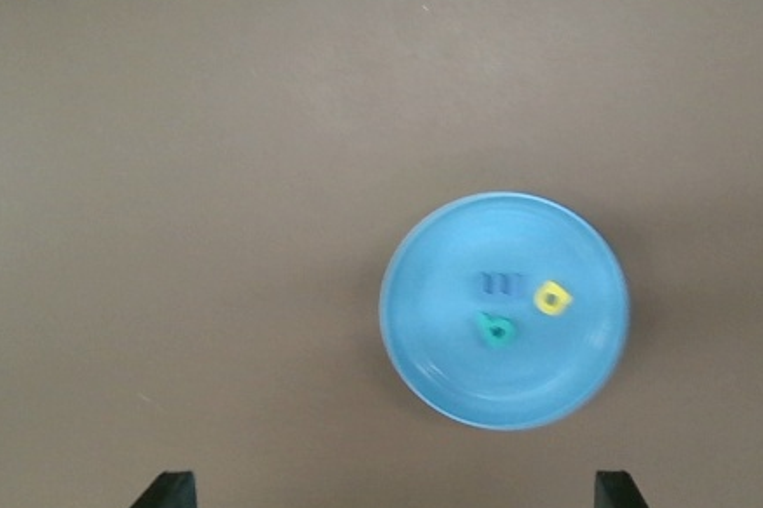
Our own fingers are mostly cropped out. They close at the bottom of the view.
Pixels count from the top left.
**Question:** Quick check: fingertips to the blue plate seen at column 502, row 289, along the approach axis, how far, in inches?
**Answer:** 15.6 inches

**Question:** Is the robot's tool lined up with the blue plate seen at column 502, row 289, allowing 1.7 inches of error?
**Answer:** no

